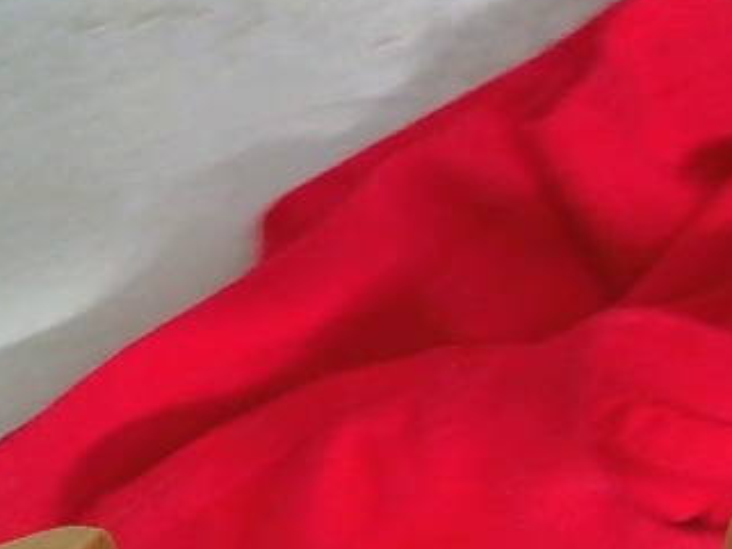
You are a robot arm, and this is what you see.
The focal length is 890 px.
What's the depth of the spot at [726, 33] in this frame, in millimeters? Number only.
174

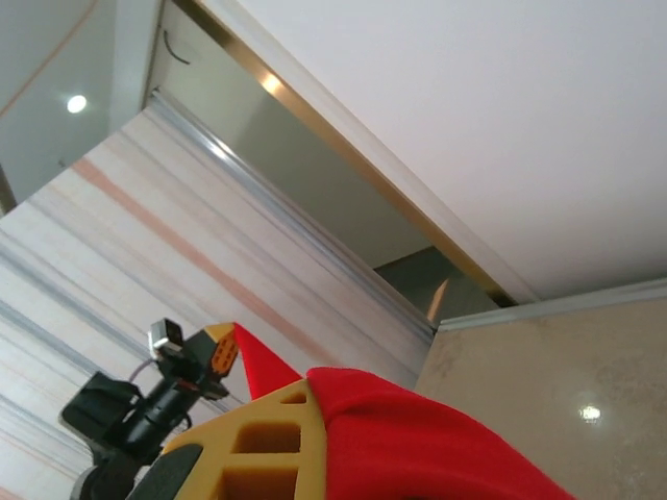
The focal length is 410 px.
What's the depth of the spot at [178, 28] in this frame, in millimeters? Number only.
2873

